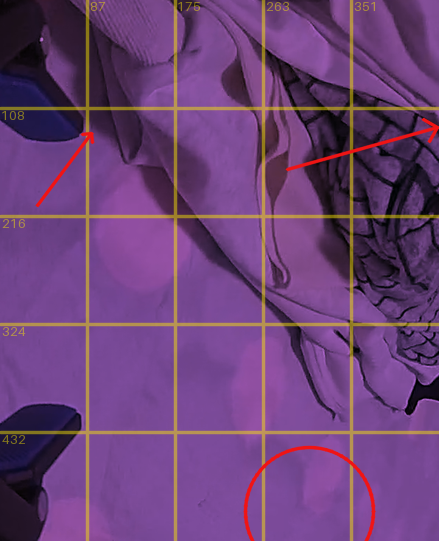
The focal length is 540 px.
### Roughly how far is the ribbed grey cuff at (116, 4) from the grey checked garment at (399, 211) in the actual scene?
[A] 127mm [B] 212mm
B

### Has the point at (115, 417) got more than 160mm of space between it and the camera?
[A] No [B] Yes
B

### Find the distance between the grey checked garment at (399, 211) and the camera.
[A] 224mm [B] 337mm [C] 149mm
B

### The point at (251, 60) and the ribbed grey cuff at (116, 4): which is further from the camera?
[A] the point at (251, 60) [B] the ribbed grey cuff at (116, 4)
A

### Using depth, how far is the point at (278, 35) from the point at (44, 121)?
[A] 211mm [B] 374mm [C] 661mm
A

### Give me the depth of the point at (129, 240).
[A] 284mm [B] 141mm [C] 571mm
A

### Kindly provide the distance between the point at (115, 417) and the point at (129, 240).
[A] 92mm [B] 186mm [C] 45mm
A

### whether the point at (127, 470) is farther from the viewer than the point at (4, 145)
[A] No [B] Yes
B

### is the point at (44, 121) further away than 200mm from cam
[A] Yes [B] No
B

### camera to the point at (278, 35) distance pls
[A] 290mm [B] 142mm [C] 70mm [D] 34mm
A

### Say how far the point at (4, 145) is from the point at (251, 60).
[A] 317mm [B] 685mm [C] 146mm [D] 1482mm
C

